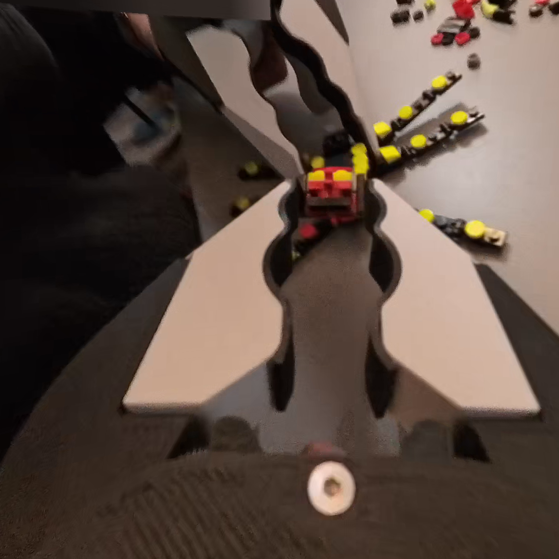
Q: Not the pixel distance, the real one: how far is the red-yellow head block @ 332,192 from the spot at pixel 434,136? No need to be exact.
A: 4 inches
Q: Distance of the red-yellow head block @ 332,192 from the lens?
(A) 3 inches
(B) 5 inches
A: (B)
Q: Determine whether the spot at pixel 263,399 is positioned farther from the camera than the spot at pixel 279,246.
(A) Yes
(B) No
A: (B)
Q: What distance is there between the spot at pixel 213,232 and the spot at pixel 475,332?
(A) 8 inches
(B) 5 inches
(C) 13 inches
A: (A)
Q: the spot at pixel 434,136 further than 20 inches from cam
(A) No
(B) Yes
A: (A)
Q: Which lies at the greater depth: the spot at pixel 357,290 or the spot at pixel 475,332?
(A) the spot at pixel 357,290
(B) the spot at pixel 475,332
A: (A)
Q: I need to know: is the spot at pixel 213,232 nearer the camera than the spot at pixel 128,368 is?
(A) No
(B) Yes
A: (A)
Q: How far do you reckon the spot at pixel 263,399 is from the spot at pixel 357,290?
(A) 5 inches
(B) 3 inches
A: (A)
